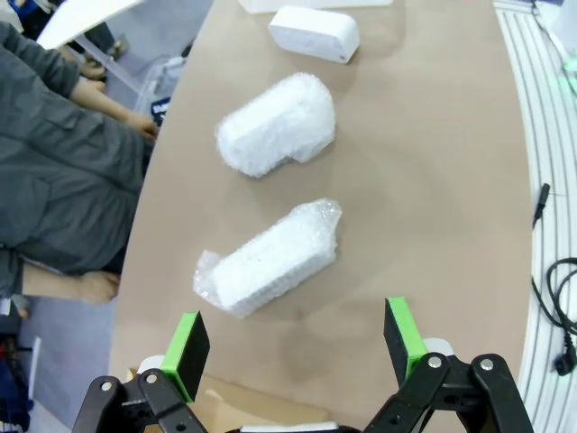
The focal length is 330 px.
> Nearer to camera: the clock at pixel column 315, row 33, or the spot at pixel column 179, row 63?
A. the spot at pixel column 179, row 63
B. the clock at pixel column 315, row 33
B. the clock at pixel column 315, row 33
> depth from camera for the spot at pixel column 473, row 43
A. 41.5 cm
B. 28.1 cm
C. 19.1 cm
A. 41.5 cm
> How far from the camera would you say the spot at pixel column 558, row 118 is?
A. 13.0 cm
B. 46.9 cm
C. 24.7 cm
B. 46.9 cm
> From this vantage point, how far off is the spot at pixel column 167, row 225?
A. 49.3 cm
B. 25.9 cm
A. 49.3 cm
